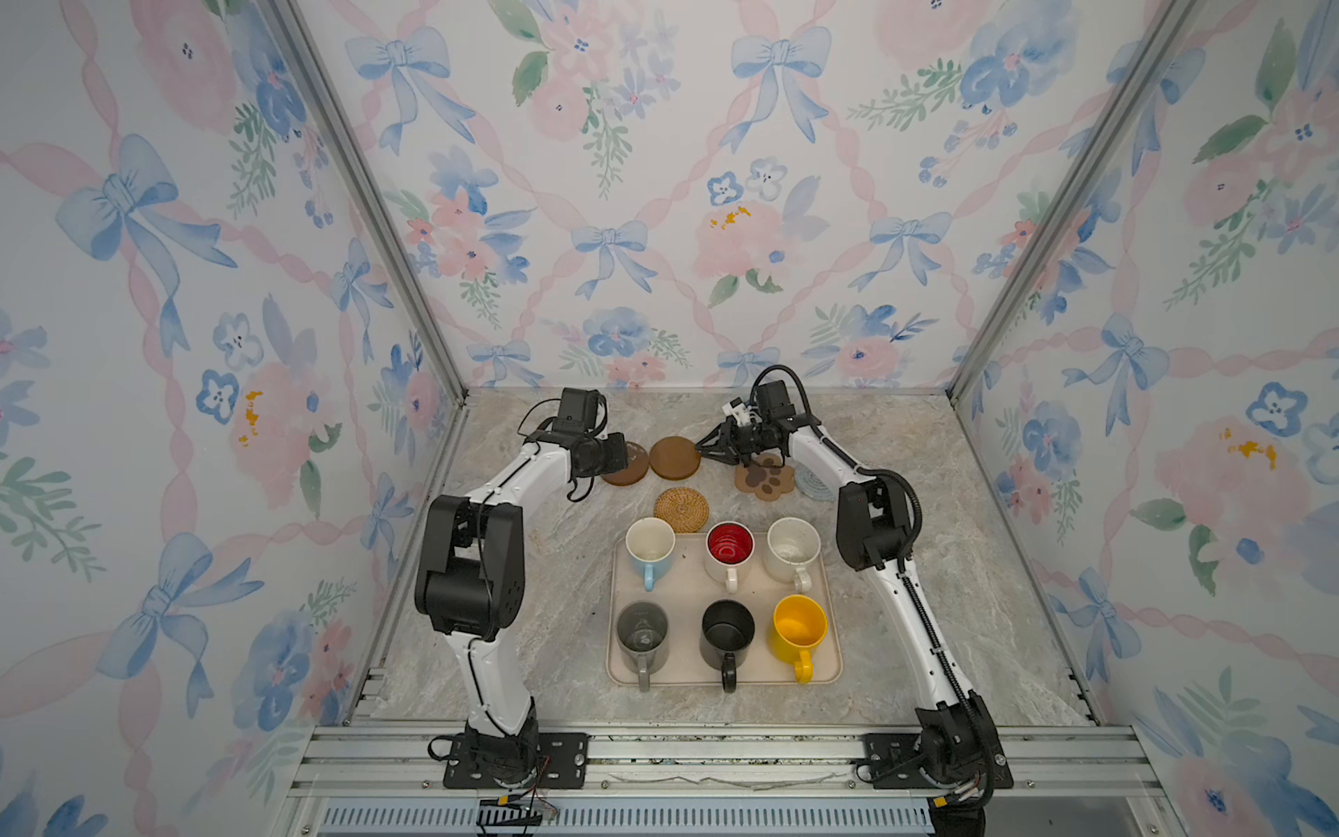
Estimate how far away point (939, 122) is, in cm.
82.8
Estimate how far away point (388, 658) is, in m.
0.86
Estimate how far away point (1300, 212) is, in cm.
57.1
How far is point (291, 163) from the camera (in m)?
0.74
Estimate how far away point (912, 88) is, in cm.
79.7
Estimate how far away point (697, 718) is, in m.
0.80
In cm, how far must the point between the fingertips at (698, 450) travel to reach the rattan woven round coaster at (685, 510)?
14.7
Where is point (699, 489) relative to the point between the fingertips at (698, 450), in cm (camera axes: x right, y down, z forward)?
-0.1, 7.9, -5.2
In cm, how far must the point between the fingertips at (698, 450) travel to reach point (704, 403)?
15.0
